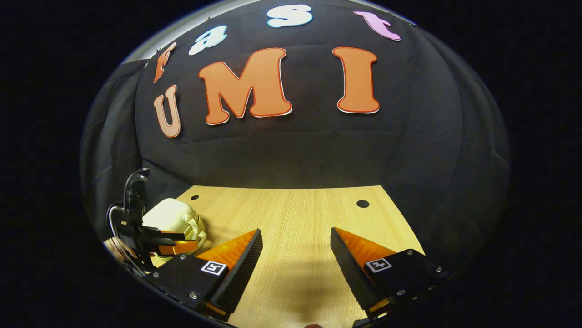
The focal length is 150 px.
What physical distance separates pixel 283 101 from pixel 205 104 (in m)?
0.324

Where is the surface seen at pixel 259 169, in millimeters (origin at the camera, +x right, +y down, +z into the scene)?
(-139, 7, 623)

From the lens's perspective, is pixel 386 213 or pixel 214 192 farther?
pixel 214 192

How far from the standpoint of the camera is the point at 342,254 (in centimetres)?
10.1

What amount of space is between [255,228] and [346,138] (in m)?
0.489

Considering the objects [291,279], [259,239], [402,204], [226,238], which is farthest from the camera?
[402,204]

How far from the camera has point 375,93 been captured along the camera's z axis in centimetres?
39.0

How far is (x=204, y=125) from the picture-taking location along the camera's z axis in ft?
1.708

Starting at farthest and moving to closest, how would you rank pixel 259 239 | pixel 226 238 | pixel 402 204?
pixel 402 204, pixel 226 238, pixel 259 239

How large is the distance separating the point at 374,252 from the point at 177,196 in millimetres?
995

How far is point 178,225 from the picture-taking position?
30.2cm

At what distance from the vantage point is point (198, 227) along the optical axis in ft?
1.168

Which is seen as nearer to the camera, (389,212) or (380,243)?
(380,243)

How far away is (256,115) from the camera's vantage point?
482mm

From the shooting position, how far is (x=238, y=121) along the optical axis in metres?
0.503

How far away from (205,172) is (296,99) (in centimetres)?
59.0

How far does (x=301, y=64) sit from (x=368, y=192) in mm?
624

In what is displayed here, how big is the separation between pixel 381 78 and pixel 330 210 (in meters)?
0.590

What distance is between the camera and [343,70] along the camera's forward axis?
36.3cm

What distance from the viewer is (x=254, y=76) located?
0.398 meters

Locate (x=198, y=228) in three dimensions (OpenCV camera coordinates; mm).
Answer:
(-292, 211, 352)

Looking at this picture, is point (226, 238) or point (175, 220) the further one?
point (226, 238)

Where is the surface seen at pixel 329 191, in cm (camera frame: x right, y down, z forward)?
(16.7, 11.4, 62.4)
